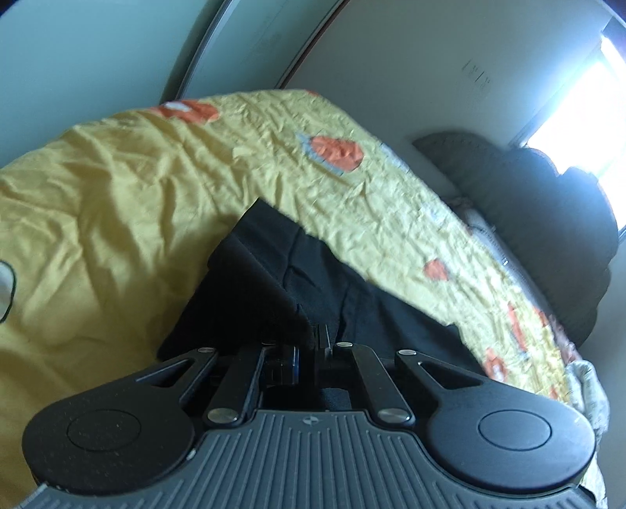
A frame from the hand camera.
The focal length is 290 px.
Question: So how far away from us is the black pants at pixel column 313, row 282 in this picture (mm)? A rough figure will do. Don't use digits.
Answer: two hundred twenty-eight millimetres

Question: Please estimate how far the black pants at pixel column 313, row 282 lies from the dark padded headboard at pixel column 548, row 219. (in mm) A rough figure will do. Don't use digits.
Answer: one thousand seven hundred seven millimetres

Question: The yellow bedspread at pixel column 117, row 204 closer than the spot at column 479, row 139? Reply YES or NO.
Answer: YES

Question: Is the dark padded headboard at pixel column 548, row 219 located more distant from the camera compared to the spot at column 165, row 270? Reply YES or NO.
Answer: YES

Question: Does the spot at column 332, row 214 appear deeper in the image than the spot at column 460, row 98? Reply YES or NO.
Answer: NO

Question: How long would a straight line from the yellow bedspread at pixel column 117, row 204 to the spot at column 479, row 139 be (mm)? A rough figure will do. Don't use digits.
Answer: one thousand five hundred seventy-six millimetres

